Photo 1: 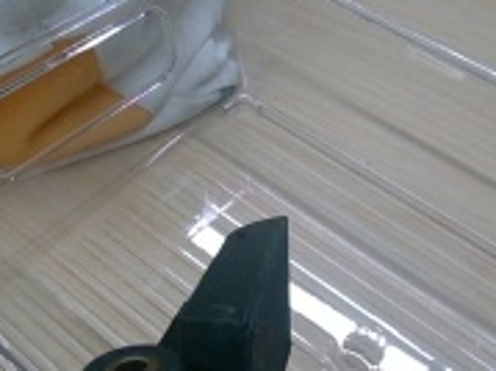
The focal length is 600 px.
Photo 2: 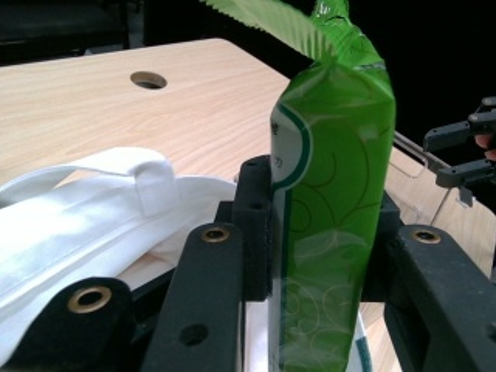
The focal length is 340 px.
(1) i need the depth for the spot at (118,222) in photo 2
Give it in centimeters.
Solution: approx. 22.1 cm
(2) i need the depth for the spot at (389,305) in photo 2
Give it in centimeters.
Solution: approx. 7.8 cm
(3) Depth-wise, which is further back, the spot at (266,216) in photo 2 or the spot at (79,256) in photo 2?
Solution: the spot at (79,256) in photo 2
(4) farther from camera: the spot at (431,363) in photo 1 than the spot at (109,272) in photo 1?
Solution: no
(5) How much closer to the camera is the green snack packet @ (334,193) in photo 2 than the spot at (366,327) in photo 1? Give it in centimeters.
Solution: 14.4 cm
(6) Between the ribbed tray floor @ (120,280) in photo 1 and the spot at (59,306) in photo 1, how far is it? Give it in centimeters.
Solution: approx. 2.3 cm
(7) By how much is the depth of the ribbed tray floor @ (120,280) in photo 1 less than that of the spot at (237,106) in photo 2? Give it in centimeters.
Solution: 26.9 cm
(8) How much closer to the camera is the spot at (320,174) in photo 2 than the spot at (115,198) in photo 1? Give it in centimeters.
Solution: 19.6 cm
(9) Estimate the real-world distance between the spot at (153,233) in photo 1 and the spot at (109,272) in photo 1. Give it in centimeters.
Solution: approx. 2.3 cm
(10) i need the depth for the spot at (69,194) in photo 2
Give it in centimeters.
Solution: approx. 21.4 cm
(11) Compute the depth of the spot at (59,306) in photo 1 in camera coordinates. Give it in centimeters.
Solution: approx. 23.4 cm
